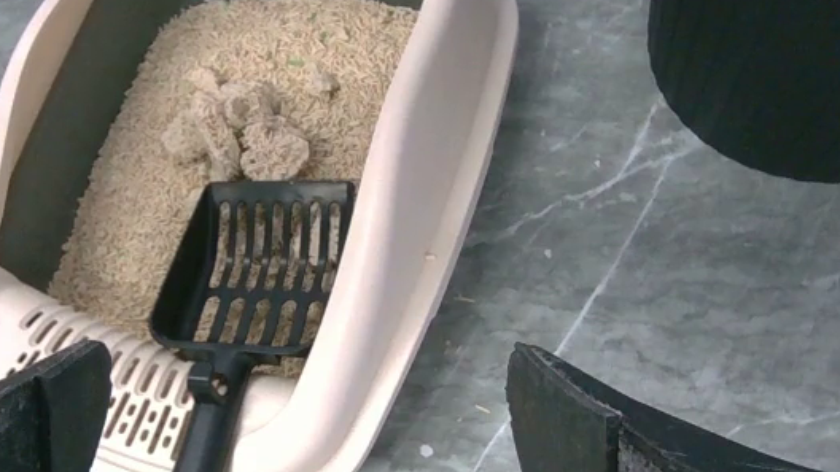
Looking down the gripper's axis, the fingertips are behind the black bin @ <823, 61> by 160 millimeters.
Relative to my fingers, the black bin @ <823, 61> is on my right.
